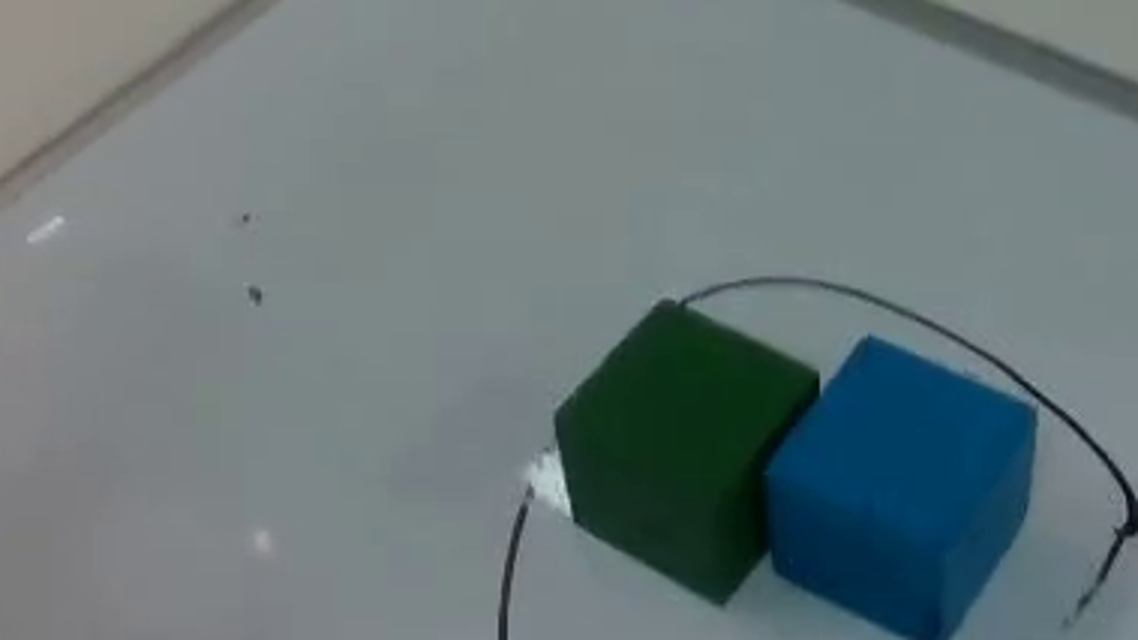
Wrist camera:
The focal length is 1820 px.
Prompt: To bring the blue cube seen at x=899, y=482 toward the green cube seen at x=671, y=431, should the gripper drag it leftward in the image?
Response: yes

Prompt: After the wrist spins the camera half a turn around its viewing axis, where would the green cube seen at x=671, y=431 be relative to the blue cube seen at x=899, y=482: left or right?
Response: right

